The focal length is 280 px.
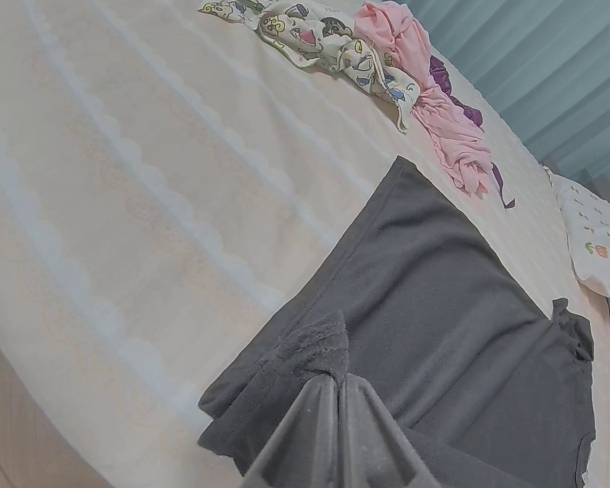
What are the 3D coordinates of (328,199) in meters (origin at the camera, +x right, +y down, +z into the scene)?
(0.021, -0.039, 0.242)

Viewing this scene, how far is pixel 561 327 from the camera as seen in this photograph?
352mm

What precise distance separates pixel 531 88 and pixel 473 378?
5.210ft

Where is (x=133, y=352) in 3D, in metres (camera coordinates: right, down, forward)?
(-0.091, 0.056, 0.129)

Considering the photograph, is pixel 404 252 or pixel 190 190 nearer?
pixel 190 190

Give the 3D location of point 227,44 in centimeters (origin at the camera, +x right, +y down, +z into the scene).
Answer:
(-9.6, -23.2, 27.9)

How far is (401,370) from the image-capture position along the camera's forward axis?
0.19 meters

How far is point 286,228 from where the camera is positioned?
21.0 centimetres

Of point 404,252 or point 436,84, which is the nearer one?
point 404,252

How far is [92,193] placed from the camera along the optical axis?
0.15 metres

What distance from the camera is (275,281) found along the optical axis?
7.36 inches

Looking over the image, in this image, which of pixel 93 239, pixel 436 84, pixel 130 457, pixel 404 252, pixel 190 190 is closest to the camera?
pixel 130 457

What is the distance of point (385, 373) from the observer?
181 mm

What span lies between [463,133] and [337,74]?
0.715 feet

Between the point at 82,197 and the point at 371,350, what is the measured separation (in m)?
0.21

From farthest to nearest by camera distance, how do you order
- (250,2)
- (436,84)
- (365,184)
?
1. (436,84)
2. (250,2)
3. (365,184)

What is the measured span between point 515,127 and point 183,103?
5.502 feet

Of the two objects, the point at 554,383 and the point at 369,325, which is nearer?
the point at 369,325

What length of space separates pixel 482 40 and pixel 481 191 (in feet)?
4.16

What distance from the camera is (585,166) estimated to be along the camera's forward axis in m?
1.05

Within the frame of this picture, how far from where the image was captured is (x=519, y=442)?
0.20 meters

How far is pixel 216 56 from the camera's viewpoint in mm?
260

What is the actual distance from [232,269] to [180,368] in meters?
0.07
